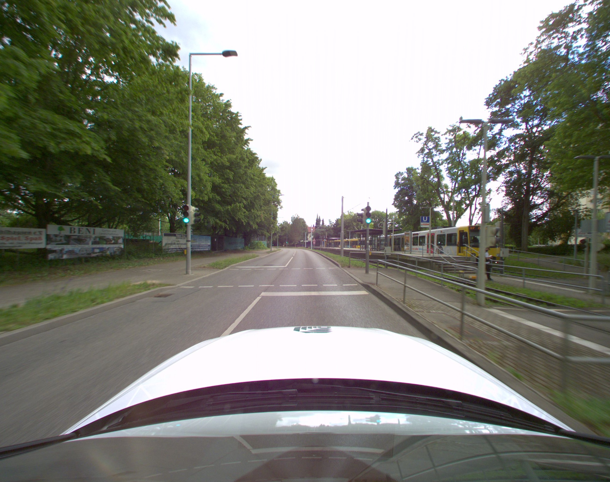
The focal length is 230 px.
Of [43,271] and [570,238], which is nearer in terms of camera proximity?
[43,271]

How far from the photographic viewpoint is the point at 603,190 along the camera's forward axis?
16.9 metres

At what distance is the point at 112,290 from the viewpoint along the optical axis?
20.5ft

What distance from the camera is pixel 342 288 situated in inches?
296

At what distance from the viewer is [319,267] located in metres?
14.2

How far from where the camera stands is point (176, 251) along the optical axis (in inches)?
764

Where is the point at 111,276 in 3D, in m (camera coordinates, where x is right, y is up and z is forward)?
(-7.98, -1.48, 9.20)

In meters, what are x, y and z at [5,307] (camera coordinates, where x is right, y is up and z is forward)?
(-6.29, -1.39, 4.73)

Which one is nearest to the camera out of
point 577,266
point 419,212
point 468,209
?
point 577,266

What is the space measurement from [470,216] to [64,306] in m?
33.6

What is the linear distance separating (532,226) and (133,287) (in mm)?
40875

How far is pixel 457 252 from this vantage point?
63.3 feet

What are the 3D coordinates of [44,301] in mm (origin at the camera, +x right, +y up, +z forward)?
(-5845, -1354, 5042)

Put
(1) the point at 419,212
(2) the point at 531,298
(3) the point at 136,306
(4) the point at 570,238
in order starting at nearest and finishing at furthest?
(3) the point at 136,306 → (2) the point at 531,298 → (1) the point at 419,212 → (4) the point at 570,238

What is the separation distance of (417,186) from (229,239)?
106ft

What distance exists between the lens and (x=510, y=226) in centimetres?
3095

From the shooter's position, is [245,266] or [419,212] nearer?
[245,266]

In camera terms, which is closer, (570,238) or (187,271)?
(187,271)

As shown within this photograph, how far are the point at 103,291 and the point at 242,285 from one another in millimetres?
3881

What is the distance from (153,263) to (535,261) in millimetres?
28172

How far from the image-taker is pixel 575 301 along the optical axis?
7.28 meters

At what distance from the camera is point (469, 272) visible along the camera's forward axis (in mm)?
14312

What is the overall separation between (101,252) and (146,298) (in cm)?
873
